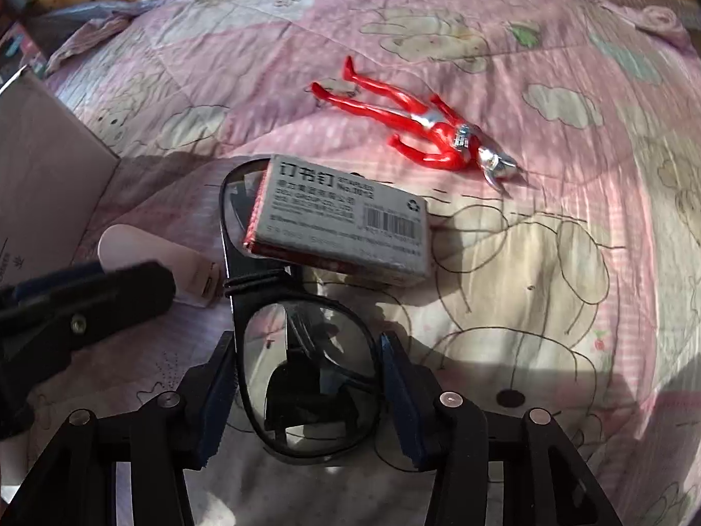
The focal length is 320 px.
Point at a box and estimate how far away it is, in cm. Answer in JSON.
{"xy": [313, 215], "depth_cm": 10.9}
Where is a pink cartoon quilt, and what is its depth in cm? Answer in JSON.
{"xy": [568, 296], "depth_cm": 10.6}
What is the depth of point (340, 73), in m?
0.190
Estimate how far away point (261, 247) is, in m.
0.106
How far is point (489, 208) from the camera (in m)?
0.132
